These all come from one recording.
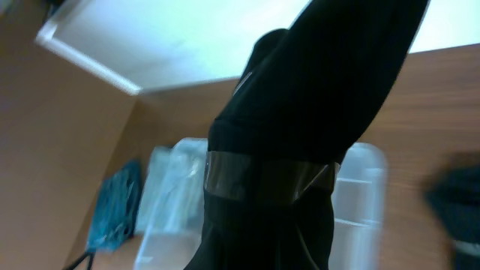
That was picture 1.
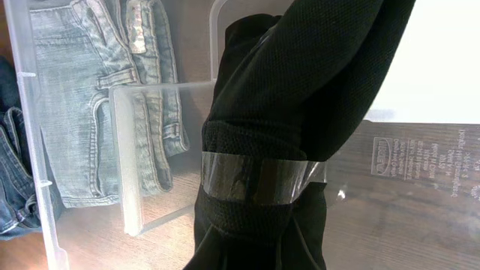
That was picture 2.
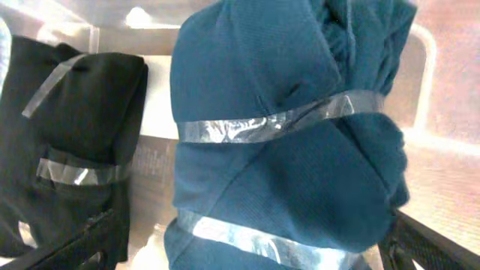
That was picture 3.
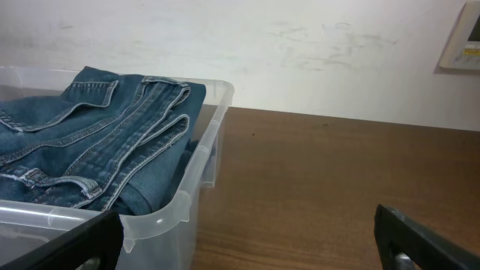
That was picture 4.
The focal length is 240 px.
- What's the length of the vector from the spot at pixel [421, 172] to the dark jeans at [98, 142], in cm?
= 49.3
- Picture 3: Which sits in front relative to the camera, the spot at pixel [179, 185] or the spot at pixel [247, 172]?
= spot at pixel [247, 172]
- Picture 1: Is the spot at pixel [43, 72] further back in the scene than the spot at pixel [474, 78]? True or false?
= True.
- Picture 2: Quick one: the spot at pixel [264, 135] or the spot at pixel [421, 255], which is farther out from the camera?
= spot at pixel [421, 255]
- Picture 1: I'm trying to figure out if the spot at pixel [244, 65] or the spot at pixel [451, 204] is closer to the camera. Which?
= spot at pixel [451, 204]
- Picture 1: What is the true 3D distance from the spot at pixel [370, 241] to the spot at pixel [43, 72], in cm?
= 107.2
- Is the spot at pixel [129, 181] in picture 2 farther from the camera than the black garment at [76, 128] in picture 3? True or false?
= False.
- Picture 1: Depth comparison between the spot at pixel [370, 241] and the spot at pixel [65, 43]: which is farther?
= spot at pixel [65, 43]
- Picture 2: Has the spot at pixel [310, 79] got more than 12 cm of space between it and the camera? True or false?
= False.
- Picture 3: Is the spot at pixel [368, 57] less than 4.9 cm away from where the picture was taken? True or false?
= False.
